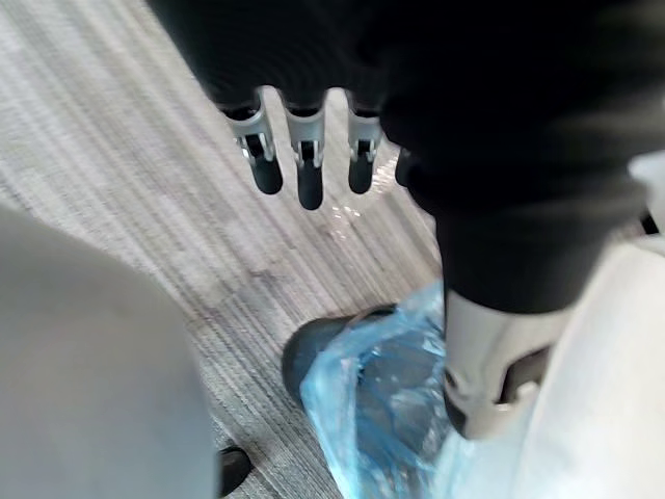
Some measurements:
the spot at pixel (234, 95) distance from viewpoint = 88 millimetres
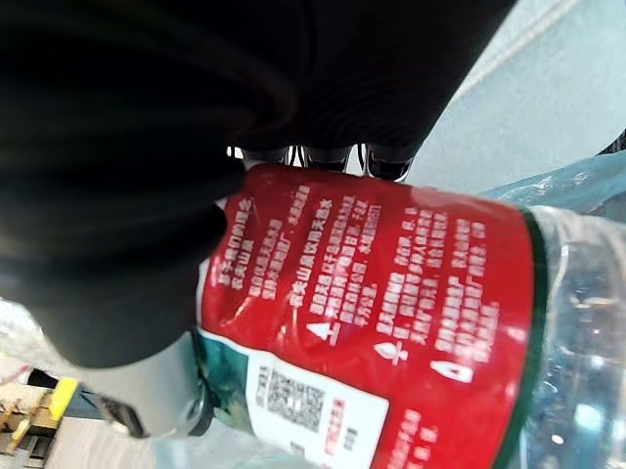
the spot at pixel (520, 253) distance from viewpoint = 72 millimetres
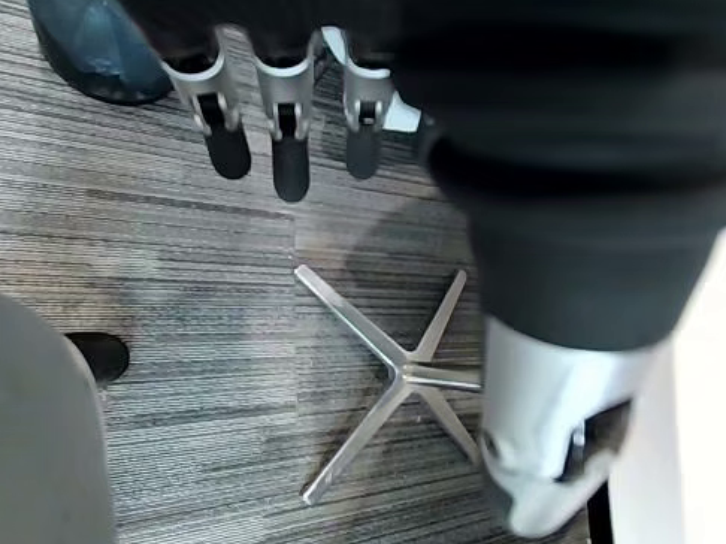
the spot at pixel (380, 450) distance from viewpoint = 711 millimetres
